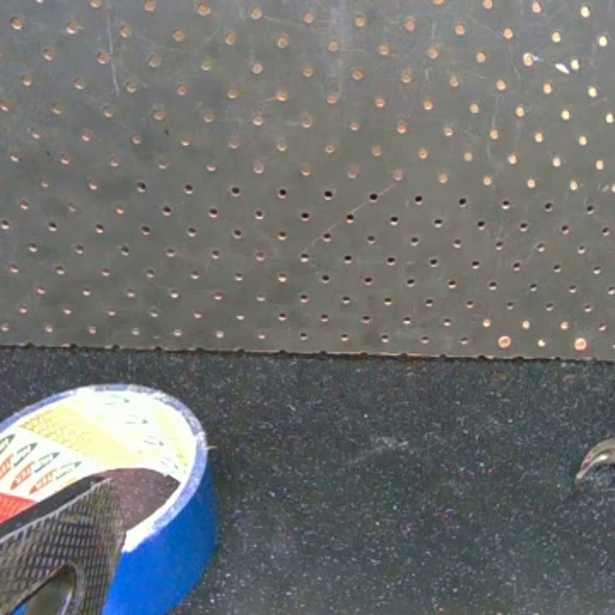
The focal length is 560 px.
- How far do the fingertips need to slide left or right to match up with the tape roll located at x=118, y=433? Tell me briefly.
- Estimate: 4.9 in to the left.
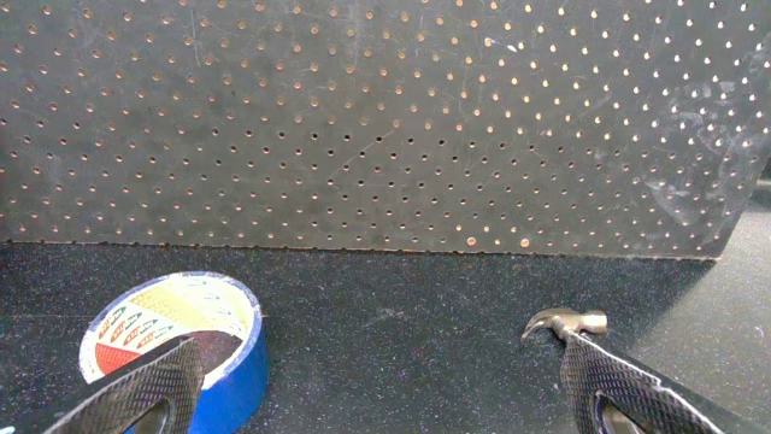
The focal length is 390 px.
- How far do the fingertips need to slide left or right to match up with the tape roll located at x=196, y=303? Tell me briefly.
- Estimate: 5.0 in to the left.
